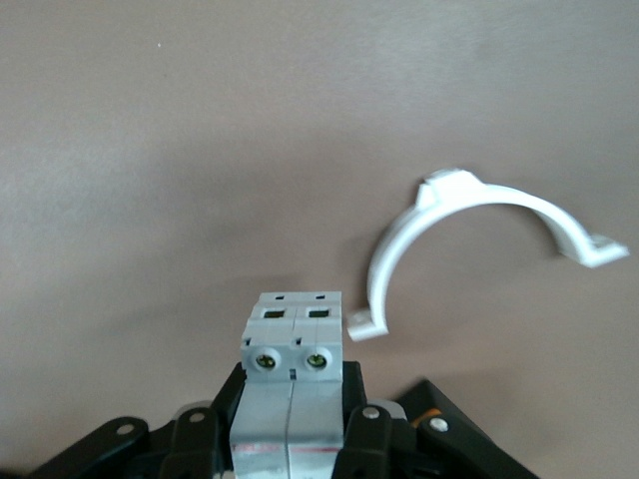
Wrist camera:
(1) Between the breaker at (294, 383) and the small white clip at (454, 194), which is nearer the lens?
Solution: The breaker.
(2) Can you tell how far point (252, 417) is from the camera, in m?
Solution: 0.121 metres.
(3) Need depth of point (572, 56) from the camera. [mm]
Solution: 187 millimetres.
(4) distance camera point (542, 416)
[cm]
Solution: 25.5 centimetres.
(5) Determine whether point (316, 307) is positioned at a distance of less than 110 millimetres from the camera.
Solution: No.
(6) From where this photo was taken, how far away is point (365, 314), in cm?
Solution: 22.7 centimetres.
